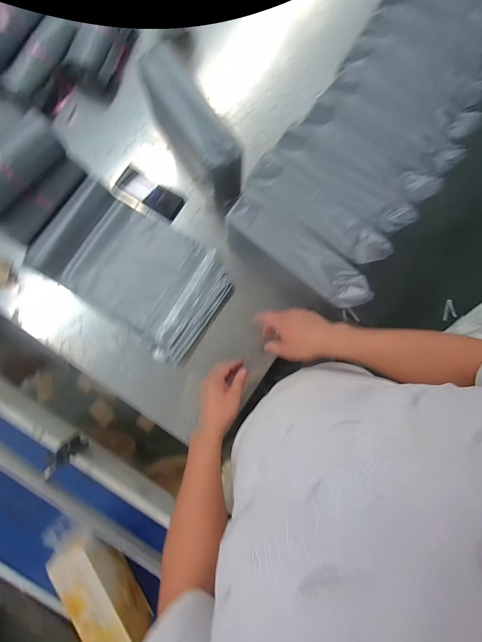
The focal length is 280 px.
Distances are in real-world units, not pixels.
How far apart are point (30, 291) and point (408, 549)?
0.816m

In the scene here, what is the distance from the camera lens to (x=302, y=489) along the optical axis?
0.829ft

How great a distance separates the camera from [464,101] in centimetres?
63.3

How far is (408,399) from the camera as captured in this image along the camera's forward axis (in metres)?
0.262

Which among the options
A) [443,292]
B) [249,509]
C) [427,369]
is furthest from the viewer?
[443,292]

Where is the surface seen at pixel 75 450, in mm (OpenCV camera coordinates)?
(-447, 350, 760)

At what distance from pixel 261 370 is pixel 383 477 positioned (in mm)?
459

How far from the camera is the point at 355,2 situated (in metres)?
0.756

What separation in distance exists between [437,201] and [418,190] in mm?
1151

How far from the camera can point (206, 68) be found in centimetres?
80.0

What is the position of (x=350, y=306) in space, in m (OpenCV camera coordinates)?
(0.213, -0.029, 0.547)

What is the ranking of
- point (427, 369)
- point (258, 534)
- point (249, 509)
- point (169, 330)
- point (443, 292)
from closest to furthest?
point (258, 534) → point (249, 509) → point (427, 369) → point (169, 330) → point (443, 292)

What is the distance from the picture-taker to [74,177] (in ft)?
2.168

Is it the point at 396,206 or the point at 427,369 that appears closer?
the point at 427,369

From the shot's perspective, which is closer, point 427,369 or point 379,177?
point 427,369

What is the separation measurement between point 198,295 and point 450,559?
22.75 inches

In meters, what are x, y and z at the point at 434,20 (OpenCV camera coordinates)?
(0.439, -0.682, 0.640)

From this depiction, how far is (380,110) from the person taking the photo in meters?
0.614

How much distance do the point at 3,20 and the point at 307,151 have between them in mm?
733

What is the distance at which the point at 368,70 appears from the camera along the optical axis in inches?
24.13

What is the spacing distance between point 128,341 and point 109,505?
0.451m

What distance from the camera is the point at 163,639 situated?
306 millimetres

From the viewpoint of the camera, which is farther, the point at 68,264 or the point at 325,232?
the point at 68,264
